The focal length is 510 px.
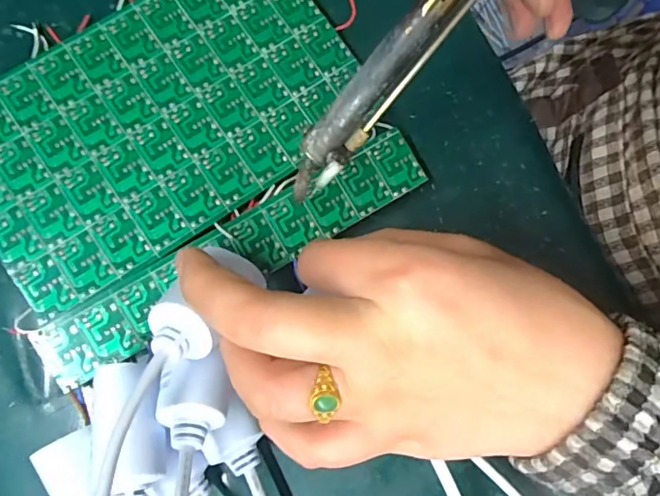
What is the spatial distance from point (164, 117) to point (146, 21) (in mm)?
50

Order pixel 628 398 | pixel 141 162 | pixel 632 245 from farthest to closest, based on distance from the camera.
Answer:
pixel 632 245
pixel 141 162
pixel 628 398

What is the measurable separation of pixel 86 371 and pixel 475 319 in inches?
6.60

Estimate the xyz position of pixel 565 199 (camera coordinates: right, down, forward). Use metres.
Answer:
(0.119, -0.025, 0.260)

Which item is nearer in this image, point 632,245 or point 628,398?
point 628,398

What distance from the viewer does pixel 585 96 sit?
1.136 ft

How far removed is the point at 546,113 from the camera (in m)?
0.369

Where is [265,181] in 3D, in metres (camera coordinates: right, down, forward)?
(-0.031, -0.032, 0.244)

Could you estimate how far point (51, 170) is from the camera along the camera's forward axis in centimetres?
23.6

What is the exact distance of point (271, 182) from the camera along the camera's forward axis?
0.245 meters

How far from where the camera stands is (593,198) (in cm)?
31.5

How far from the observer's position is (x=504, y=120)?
26.9 centimetres

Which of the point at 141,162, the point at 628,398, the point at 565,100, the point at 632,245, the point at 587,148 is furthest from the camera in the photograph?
the point at 565,100

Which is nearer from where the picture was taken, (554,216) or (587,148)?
(554,216)

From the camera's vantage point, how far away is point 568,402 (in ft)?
0.534

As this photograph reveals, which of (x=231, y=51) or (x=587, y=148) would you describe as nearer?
(x=231, y=51)

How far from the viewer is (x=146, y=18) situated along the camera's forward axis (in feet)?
0.823

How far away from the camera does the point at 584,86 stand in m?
0.355

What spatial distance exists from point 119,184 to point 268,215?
7.0 centimetres

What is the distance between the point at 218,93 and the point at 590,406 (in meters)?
0.204

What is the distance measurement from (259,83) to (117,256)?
10.6cm

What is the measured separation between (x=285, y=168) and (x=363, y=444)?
5.18 inches

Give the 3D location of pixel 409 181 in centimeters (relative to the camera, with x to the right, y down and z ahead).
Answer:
(3.8, -3.2, 24.5)
